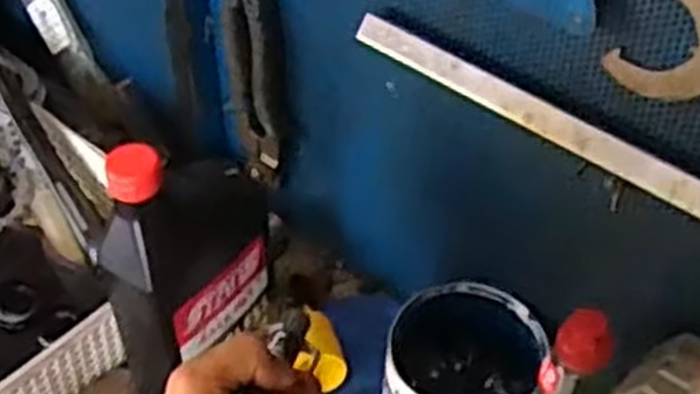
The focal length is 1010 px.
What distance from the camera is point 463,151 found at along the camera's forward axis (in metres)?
0.65

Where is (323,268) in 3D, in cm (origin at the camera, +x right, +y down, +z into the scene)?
(-2.1, 5.7, 80.5)

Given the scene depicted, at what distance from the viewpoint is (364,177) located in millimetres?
744

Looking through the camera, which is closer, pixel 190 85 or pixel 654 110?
pixel 654 110

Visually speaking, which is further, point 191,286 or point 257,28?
point 257,28

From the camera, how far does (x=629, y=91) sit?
0.53 metres

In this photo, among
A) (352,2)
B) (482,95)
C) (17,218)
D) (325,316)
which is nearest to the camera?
(482,95)

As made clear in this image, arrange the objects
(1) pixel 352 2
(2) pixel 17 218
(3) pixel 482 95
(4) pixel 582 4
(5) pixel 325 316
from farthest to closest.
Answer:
(2) pixel 17 218 > (5) pixel 325 316 > (1) pixel 352 2 > (3) pixel 482 95 > (4) pixel 582 4

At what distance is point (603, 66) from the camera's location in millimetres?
527

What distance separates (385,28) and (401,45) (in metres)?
0.01

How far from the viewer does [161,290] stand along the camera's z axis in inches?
23.24

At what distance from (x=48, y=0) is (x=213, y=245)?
0.36 meters

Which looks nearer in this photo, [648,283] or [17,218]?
[648,283]

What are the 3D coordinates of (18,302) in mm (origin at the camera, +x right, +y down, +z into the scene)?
(-256, 82, 769)

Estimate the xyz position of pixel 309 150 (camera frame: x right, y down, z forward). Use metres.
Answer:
(-0.031, -0.036, 0.776)

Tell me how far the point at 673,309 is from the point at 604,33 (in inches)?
6.86

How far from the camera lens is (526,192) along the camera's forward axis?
2.096 ft

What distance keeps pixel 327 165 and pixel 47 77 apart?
1.060ft

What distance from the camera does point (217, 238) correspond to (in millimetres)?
656

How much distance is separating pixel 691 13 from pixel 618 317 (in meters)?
0.21

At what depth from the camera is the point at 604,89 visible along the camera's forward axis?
541 millimetres

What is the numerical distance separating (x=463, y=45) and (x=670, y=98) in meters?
0.12

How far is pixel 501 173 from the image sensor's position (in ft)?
2.12
